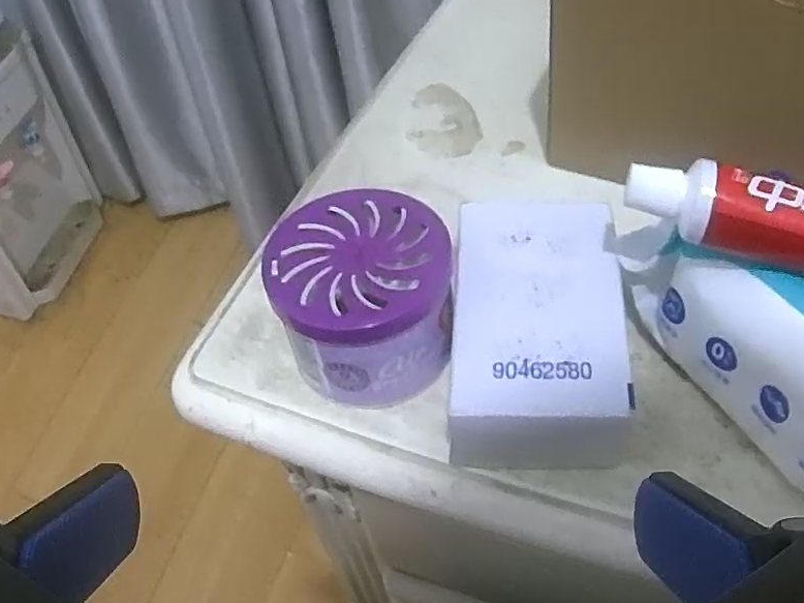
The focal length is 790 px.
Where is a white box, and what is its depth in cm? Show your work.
Pixel: (537, 333)
Opposite edges: (452, 335), (626, 335)
Apparent span = 626 - 452 = 174 px
Physical span ≈ 5.4 cm
Depth = focal length * physical span / apparent span = 790 * 5.4 / 174 = 24.5 cm
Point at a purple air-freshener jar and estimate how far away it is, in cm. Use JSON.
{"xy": [357, 297], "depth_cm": 24.5}
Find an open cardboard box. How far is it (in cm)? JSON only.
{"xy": [799, 80], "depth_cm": 25.4}
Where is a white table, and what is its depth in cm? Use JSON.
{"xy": [437, 111], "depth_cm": 37.6}
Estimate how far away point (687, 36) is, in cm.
26.5
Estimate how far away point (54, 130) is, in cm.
102.1
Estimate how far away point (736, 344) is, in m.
0.228
